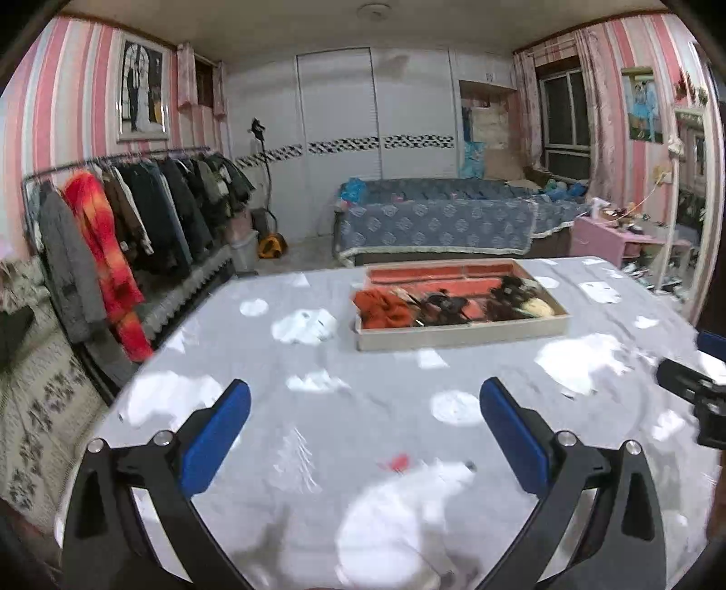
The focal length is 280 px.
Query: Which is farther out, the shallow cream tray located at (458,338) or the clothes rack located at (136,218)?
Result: I think the clothes rack.
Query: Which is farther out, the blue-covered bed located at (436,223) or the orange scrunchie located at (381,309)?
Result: I think the blue-covered bed.
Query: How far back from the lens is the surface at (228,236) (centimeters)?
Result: About 259.0 centimeters from the camera.
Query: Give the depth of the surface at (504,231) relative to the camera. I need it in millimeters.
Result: The surface at (504,231) sits about 1601 millimeters away.
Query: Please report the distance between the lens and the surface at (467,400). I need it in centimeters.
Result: Its depth is about 28.8 centimeters.
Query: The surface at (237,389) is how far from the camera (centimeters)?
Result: 9.7 centimeters.
